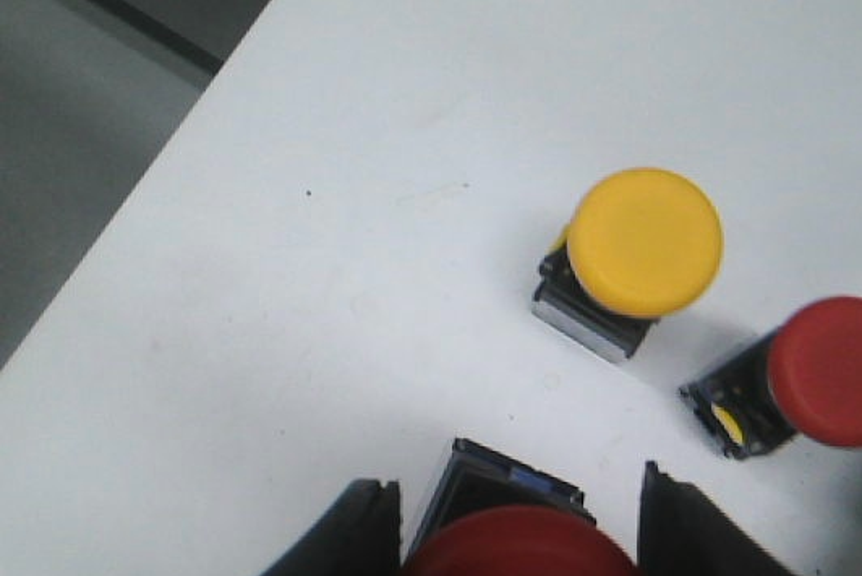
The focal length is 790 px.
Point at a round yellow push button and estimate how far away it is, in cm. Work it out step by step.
Position in the image: (645, 240)
Edge pixels: (567, 243), (721, 243)
Apparent size = 721 - 567 = 154 px
Real size: about 3.8 cm
Distance from the camera = focal length * real size / apparent size = 790 * 3.8 / 154 = 19.5 cm
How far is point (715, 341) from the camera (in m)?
0.269
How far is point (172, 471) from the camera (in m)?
0.248
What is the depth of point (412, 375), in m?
0.259
